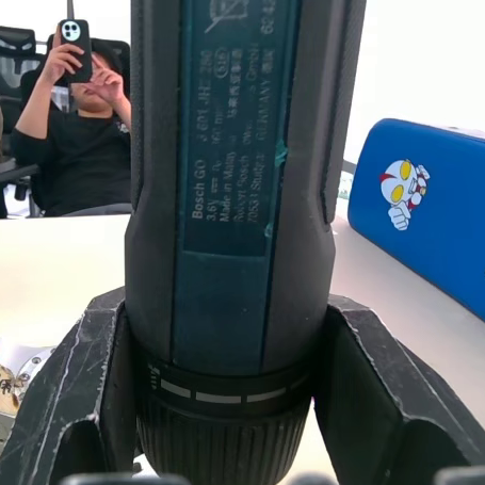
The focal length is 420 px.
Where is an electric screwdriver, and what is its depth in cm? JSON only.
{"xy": [243, 82], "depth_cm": 5.7}
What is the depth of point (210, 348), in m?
0.067
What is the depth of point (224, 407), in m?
0.071
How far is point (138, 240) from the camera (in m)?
0.068
